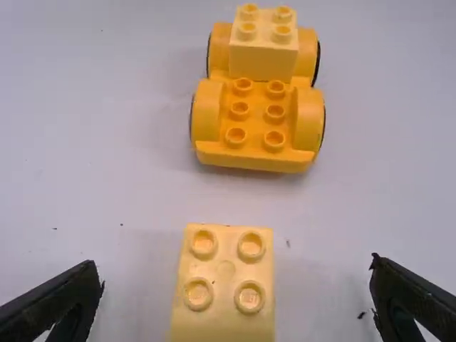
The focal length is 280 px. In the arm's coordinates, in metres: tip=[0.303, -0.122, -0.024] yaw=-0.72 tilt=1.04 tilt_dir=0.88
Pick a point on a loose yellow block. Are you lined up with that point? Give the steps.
Loose yellow block: at (224, 321)
Going straight down, the gripper lands at: (235, 274)
Gap right in the image: about -0.003 m
Gap up in the image: about -0.015 m
Image right, in the arm's axes = (cos(yaw), sin(yaw)) = (cos(-0.72), sin(-0.72)) = (0.752, -0.659)
Image up, in the arm's axes = (-sin(yaw), cos(yaw)) = (0.659, 0.752)
Move = gap right * image right + gap up * image up = -0.003 * (0.752, -0.659) + (-0.015) * (0.659, 0.752) = (-0.012, -0.009) m
Goal = tip + move = (0.303, -0.122) + (-0.012, -0.009) = (0.291, -0.131) m
Distance to move = sqrt((-0.012)^2 + (-0.009)^2) = 0.015 m
Lined up (within 0.02 m)? 0.015 < 0.02, so yes
